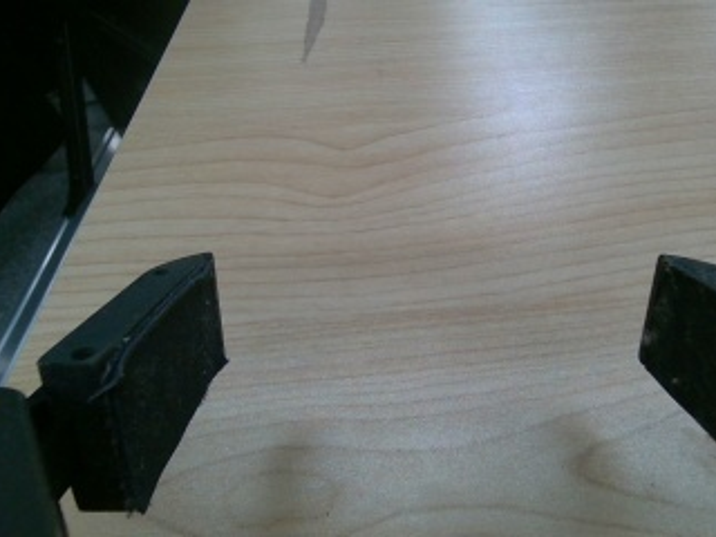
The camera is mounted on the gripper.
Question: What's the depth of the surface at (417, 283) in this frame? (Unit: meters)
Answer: Around 0.156 meters.

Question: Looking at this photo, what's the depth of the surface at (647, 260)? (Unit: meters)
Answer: The depth is 0.150 meters.

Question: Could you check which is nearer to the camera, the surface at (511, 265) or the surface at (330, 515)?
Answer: Should be the surface at (330, 515).

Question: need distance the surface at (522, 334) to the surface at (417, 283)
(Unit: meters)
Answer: Best guess: 0.036 meters.

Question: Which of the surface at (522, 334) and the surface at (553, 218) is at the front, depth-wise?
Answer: It looks like the surface at (522, 334) is nearer.

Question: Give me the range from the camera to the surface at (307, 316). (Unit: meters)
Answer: Somewhere near 0.154 meters.

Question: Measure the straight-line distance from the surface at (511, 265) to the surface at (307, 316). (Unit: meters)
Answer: About 0.068 meters apart.

